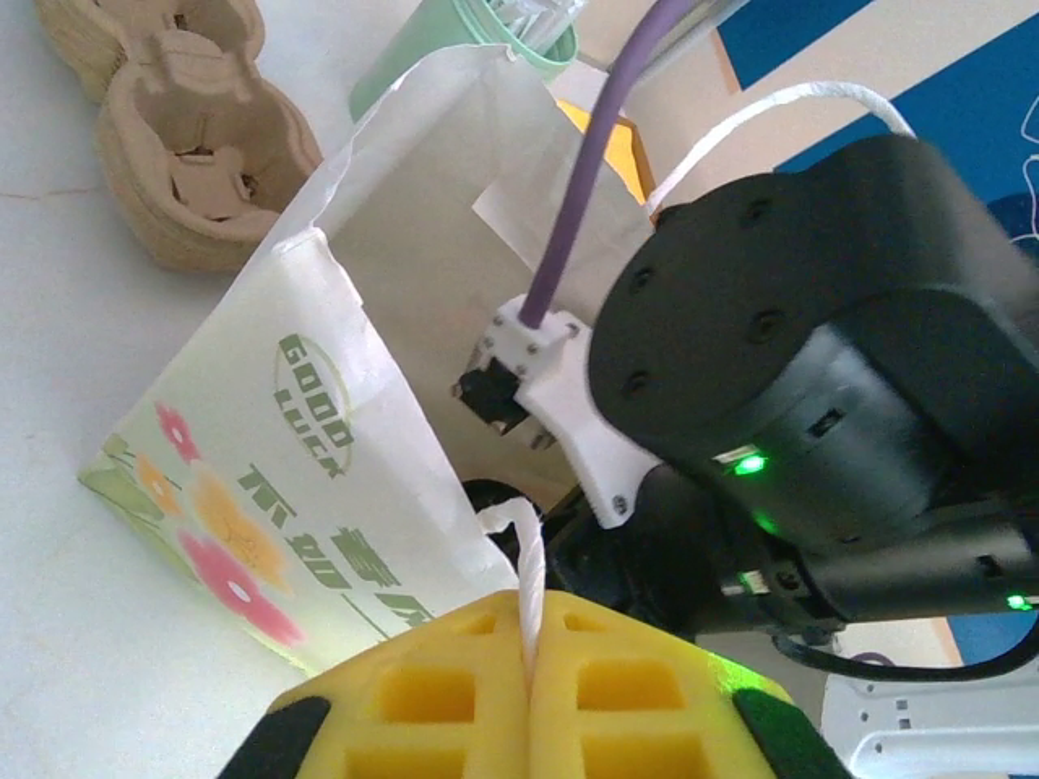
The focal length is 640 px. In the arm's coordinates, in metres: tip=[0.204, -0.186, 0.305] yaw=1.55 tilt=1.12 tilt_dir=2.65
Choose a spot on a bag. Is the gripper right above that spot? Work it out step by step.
Bag: pixel (280, 463)
Where the gripper would land: (94, 694)
Offset right in the picture: about -0.003 m
Offset up in the picture: about 0.055 m
Picture right, in the arm's axes = (cos(yaw), sin(yaw)) = (cos(1.55), sin(1.55)) = (0.021, 1.000)
Picture up, in the arm's axes = (-sin(yaw), cos(yaw)) = (-1.000, 0.021)
Move = offset right * picture right + offset up * picture up = -0.003 * (0.021, 1.000) + 0.055 * (-1.000, 0.021) = (-0.055, -0.002) m
Goal = tip + move = (0.204, -0.186) + (-0.055, -0.002) = (0.149, -0.188) m
Length of the move = sqrt((-0.055)^2 + (-0.002)^2) = 0.055 m
Lined up (within 0.02 m)? 0.055 >= 0.02, so no
